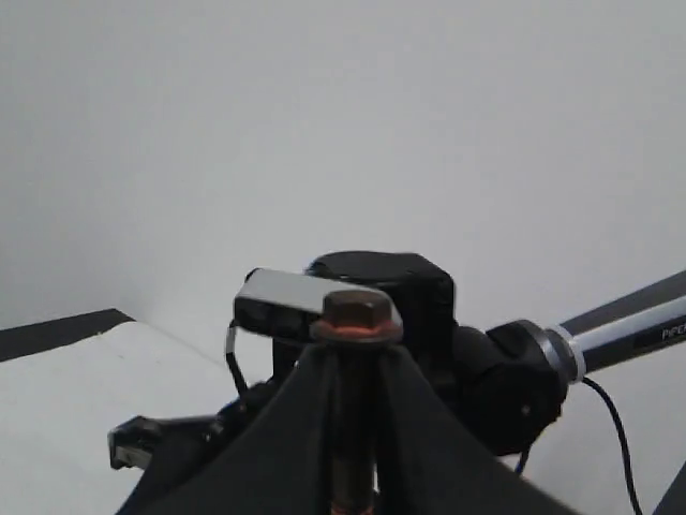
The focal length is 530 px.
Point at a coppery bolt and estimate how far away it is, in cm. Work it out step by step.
Position in the image: (348, 308)
Endpoints: (324, 307), (390, 311)
Size in the image = √((390 − 324)² + (311 − 307)²) = 66 px
True size ≈ 1.4 cm
Depth = focal length × true size ÷ size in the image = 530 × 1.4 ÷ 66 = 11.2 cm
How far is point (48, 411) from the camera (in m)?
0.589
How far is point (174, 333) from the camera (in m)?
0.829
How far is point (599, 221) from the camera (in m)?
0.623
